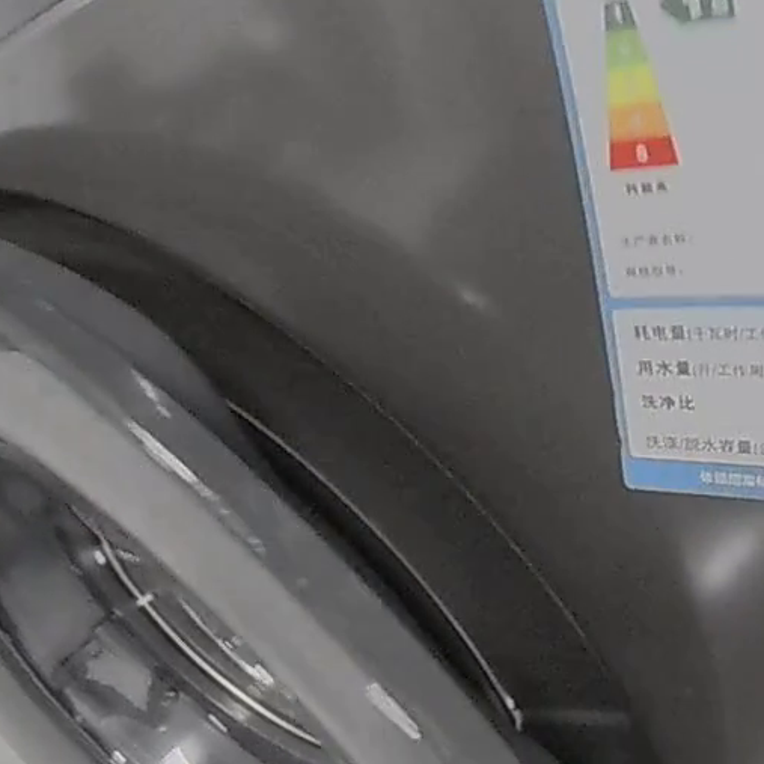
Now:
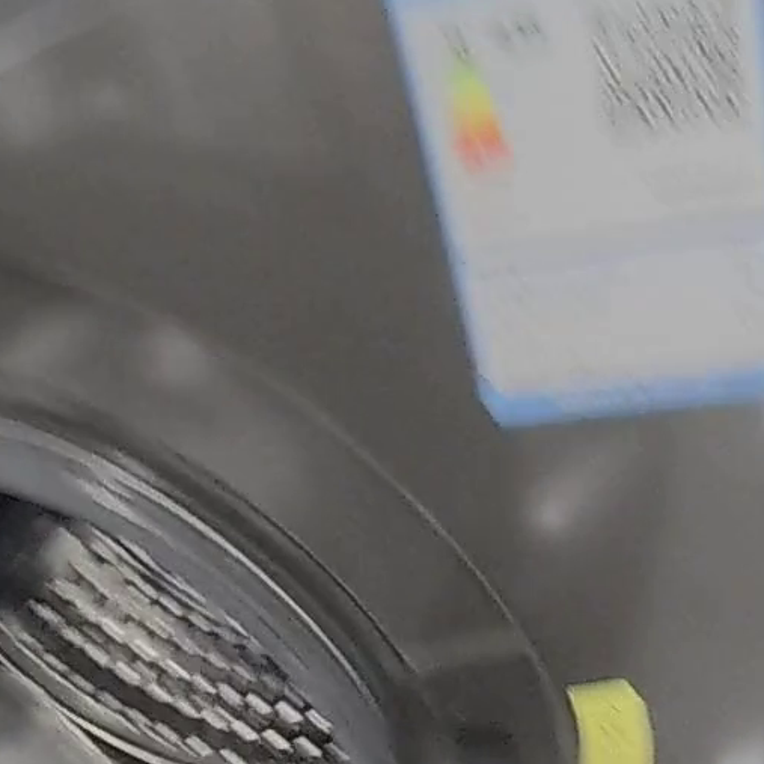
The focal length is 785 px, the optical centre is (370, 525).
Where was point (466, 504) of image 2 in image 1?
[589, 567]
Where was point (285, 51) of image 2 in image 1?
[407, 12]
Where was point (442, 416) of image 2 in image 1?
[566, 469]
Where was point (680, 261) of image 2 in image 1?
out of view
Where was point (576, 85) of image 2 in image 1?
out of view
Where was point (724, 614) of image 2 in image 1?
out of view
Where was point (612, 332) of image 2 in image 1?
out of view
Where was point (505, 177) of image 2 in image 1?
[673, 192]
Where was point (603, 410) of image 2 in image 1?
out of view
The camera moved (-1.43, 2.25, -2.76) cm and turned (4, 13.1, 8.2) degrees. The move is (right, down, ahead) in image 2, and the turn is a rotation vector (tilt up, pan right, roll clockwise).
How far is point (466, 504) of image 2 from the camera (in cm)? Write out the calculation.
Match in image 1: (589, 567)
Lens distortion: small
Without the rotation = (589, 567) rotated by (-4, -13.1, -8.2) degrees = (413, 602)
Shift in y = 602 − 504 = 98 px
Pixels from centre = 602 − 525 = 77 px
Depth = (focal length × move down − pixels from centre × move ahead) / shift = (785 × 2.25 − 77 × (-2.76)) / 98 = (1766.25 − (-212.52)) / 98 = 1978.77 / 98 = 20.2 cm
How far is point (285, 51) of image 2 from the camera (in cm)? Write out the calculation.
Match in image 1: (407, 12)
Lens distortion: too large to triangulate
Depth ≈ 14.2 cm
